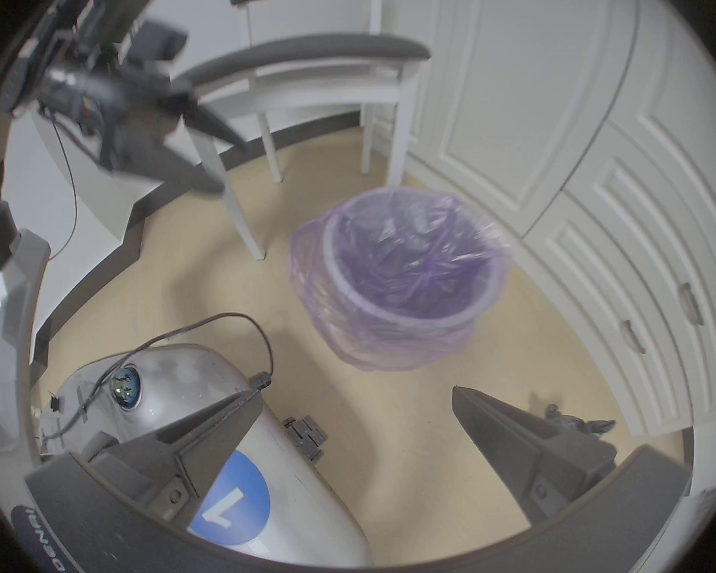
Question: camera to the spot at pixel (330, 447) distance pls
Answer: Approximately 0.329 metres.

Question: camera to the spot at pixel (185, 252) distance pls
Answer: Approximately 0.550 metres.

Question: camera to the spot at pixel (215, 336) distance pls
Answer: Approximately 0.427 metres.

